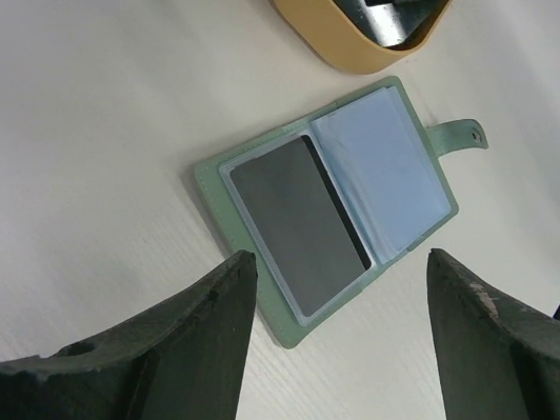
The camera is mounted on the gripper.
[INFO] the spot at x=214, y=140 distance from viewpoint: 23.8 cm.
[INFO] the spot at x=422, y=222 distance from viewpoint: 28.5 cm.
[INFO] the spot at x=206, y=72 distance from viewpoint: 24.0 cm.
